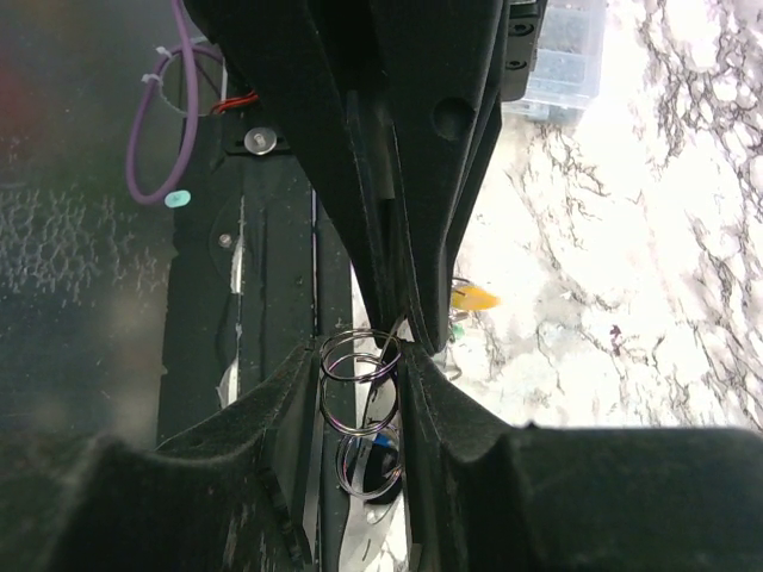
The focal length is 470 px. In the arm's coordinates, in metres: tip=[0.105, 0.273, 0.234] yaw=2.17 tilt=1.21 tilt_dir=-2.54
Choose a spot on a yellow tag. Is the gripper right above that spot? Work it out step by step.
Yellow tag: at (481, 300)
Spot straight below the gripper: (384, 411)
Error right in the image ~ 0.080 m
Error up in the image ~ 0.085 m
Image right, in the arm's axes = (cos(yaw), sin(yaw)) = (cos(2.17), sin(2.17)) = (-0.564, 0.826)
Image up, in the arm's axes = (-sin(yaw), cos(yaw)) = (-0.826, -0.564)
Move = error right * image right + error up * image up = 0.080 * (-0.564, 0.826) + 0.085 * (-0.826, -0.564) = (-0.115, 0.018) m
New position = tip + move = (0.105, 0.273) + (-0.115, 0.018) = (-0.010, 0.291) m
Length of the move = sqrt((-0.115)**2 + 0.018**2) = 0.116 m
Lined up (within 0.02 m)? 0.116 >= 0.02, so no
